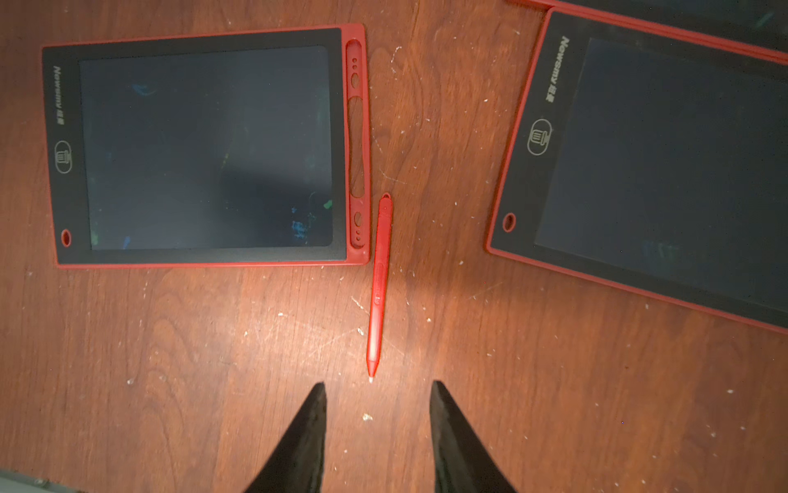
### In this image, is the red stylus located at x=387, y=206 less than 80 mm from the tips of the fingers?
(1) Yes
(2) No
2

### In this image, is the tablet located at x=641, y=201 less than 100 mm from the tips of the fingers?
(1) Yes
(2) No
2

